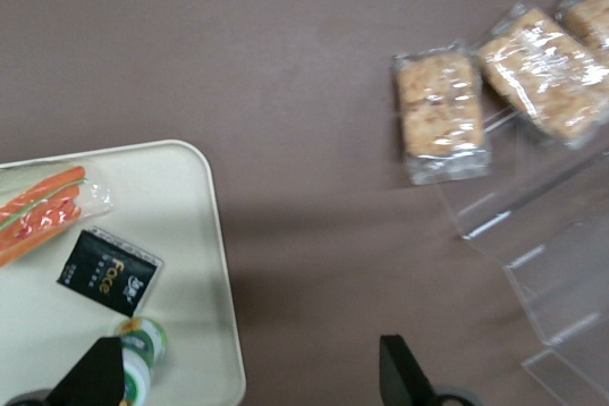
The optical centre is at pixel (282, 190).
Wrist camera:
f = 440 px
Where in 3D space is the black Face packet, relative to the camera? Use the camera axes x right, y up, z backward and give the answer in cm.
(-15.0, -6.8, -37.5)
